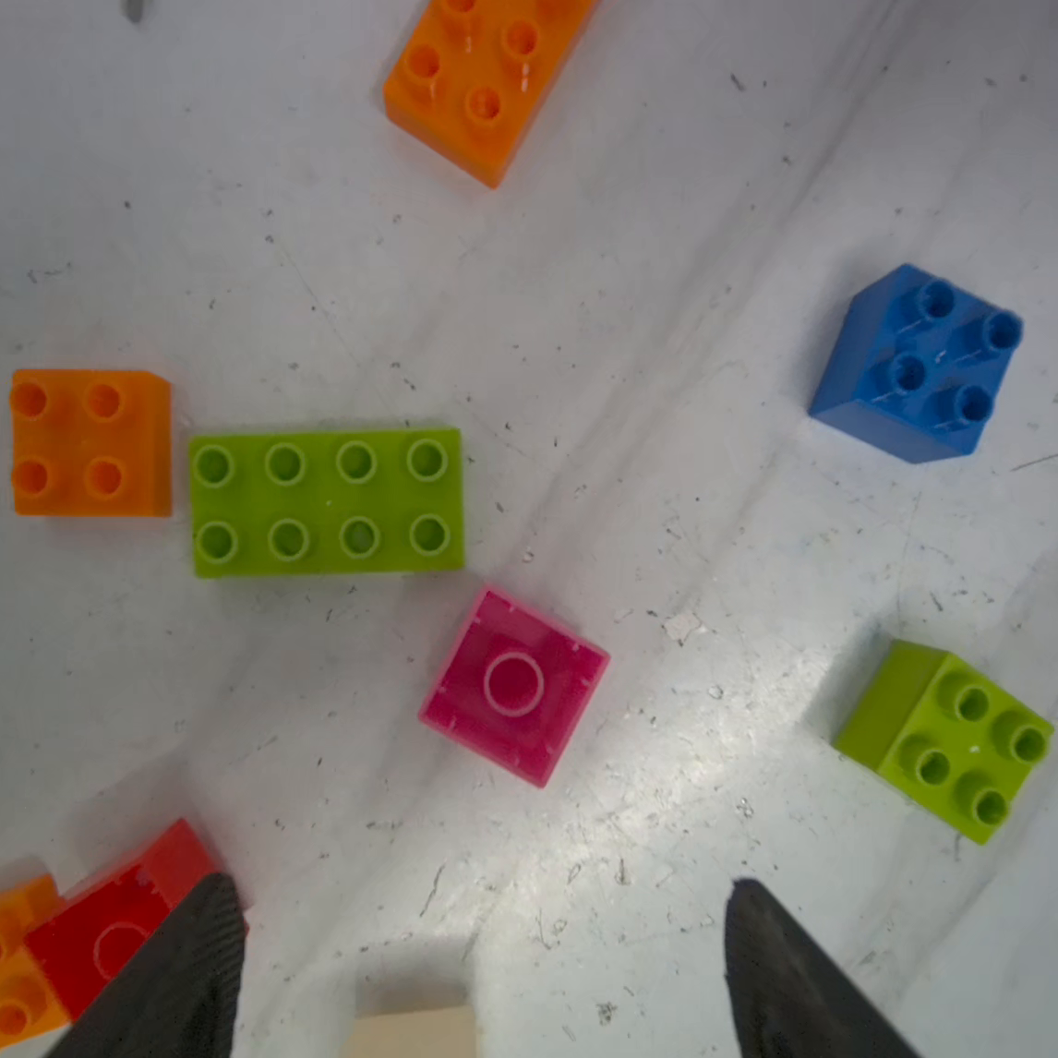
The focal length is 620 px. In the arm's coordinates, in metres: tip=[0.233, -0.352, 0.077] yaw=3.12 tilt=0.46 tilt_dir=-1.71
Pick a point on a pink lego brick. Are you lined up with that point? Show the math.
Pink lego brick: pixel (522, 671)
Where the gripper would land: (475, 768)
Offset right in the image ≈ 0.010 m
Offset up in the image ≈ 0.026 m
Image right, in the arm's axes = (cos(yaw), sin(yaw)) = (cos(3.12), sin(3.12)) = (-1.000, 0.022)
Image up, in the arm's axes = (-sin(yaw), cos(yaw)) = (-0.022, -1.000)
Move = offset right × image right + offset up × image up = 0.010 × (-1.000, 0.022) + 0.026 × (-0.022, -1.000) = (-0.011, -0.026) m
Target = tip + move = (0.233, -0.352) + (-0.011, -0.026) = (0.222, -0.378) m
Distance to move = √((-0.011)² + (-0.026)²) = 0.028 m
Lined up (within 0.02 m)? 0.028 ≥ 0.02, so no
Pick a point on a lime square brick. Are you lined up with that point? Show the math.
Lime square brick: pixel (941, 728)
Where the gripper would land: (475, 768)
Offset right in the image ≈ 0.106 m
Offset up in the image ≈ 0.013 m
Image right, in the arm's axes = (cos(yaw), sin(yaw)) = (cos(3.12), sin(3.12)) = (-1.000, 0.022)
Image up, in the arm's axes = (-sin(yaw), cos(yaw)) = (-0.022, -1.000)
Move = offset right × image right + offset up × image up = 0.106 × (-1.000, 0.022) + 0.013 × (-0.022, -1.000) = (-0.106, -0.011) m
Target = tip + move = (0.233, -0.352) + (-0.106, -0.011) = (0.127, -0.363) m
Distance to move = √((-0.106)² + (-0.011)²) = 0.107 m
Lined up (within 0.02 m)? 0.107 ≥ 0.02, so no
